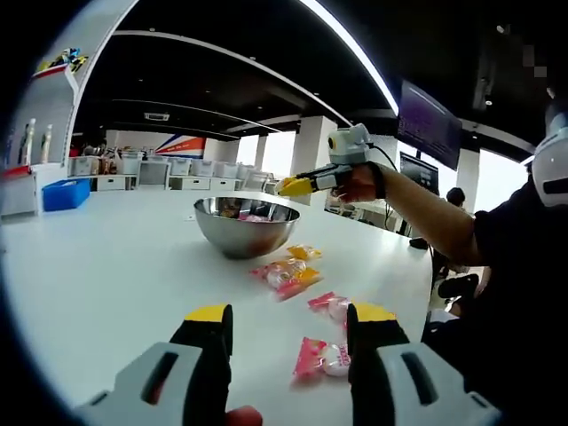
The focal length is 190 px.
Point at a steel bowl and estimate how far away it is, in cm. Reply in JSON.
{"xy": [246, 227], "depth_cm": 25.6}
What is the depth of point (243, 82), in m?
3.003
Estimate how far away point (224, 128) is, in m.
5.807
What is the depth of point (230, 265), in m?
0.296
